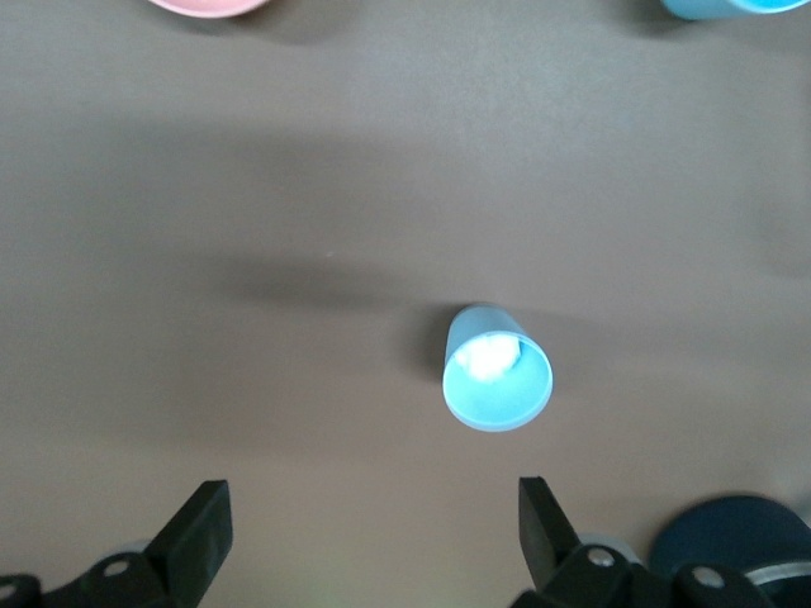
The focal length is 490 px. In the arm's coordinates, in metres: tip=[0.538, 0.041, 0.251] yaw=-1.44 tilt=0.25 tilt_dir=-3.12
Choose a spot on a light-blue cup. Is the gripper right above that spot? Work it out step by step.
Light-blue cup: at (497, 402)
Where the gripper would land: (400, 268)
Gap right in the image ≈ 0.076 m
Gap up in the image ≈ -0.094 m
Image right, in the arm's axes = (cos(yaw), sin(yaw)) = (cos(-1.44), sin(-1.44)) = (0.130, -0.991)
Image up, in the arm's axes = (-sin(yaw), cos(yaw)) = (0.991, 0.130)
Move = gap right × image right + gap up × image up = 0.076 × (0.130, -0.991) + (-0.094) × (0.991, 0.130) = (-0.083, -0.088) m
Target = tip + move = (0.538, 0.041) + (-0.083, -0.088) = (0.455, -0.047) m
Distance to move = √((-0.083)² + (-0.088)²) = 0.121 m
Lined up (within 0.02 m)? 0.121 ≥ 0.02, so no
